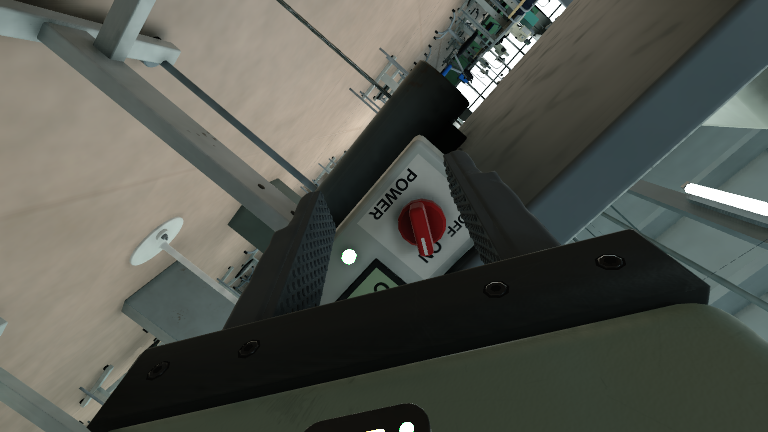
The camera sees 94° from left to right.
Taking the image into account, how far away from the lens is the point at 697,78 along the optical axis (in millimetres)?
206

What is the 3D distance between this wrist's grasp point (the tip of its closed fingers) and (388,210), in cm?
7.6

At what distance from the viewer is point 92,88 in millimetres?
868

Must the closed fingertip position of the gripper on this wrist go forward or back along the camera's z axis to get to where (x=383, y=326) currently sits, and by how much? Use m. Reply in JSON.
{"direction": "back", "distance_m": 0.118}

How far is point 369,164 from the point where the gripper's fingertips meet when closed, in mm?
517

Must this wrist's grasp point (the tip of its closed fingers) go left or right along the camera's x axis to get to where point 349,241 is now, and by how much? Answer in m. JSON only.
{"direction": "left", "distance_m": 0.028}

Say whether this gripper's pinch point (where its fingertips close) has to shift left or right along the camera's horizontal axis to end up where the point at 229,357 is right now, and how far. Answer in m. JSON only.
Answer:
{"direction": "left", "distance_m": 0.033}

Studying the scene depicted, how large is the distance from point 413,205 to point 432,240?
0.03 metres

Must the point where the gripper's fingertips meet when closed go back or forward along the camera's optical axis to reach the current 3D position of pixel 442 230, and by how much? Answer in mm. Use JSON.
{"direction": "forward", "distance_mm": 63}

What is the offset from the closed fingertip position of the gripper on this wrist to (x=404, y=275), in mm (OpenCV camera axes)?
(14, 57, 89)

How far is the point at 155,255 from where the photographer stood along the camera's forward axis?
80.98 inches

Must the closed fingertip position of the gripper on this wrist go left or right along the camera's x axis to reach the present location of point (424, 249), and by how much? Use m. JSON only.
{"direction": "right", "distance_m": 0.025}

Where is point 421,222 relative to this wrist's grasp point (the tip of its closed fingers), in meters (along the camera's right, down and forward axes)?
(0.022, 0.016, 0.045)

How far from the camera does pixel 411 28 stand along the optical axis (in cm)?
359.2

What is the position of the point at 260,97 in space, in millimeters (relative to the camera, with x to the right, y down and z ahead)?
(-593, -569, 1724)

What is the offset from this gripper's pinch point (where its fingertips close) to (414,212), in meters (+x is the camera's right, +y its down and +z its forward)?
(0.018, 0.009, 0.044)

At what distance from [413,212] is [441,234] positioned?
0.111ft

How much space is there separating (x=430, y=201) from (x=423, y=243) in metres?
0.03

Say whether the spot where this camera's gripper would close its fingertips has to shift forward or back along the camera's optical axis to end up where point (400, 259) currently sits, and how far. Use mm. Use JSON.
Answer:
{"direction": "forward", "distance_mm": 85}

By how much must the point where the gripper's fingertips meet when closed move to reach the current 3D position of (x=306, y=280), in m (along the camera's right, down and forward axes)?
(-0.030, 0.035, -0.056)
